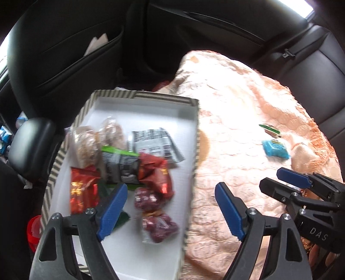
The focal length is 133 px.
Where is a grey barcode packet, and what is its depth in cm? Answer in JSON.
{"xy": [155, 144], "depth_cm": 20.1}
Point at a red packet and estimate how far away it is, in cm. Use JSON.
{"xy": [83, 190], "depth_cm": 13.2}
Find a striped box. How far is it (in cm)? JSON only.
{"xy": [142, 96], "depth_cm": 24.5}
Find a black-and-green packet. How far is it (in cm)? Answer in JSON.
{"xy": [121, 165], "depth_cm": 16.6}
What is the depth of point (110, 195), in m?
0.089
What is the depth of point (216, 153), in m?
0.215
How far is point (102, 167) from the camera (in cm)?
18.1
